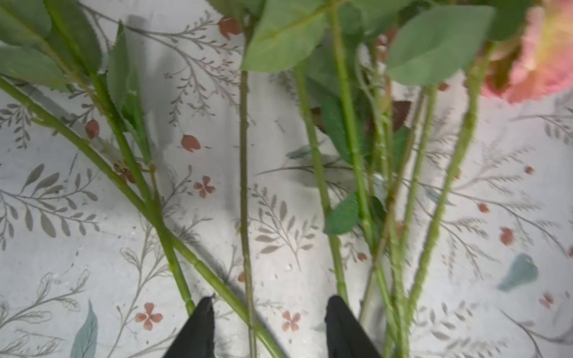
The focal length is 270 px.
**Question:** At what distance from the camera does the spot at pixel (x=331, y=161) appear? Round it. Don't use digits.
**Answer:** seventeen centimetres

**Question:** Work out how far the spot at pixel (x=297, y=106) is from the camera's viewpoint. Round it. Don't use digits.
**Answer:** seventeen centimetres

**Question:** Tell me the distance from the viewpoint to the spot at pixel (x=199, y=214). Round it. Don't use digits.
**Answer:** sixteen centimetres

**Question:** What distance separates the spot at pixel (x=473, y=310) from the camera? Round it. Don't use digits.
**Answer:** nineteen centimetres

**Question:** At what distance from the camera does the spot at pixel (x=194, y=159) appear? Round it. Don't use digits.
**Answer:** sixteen centimetres

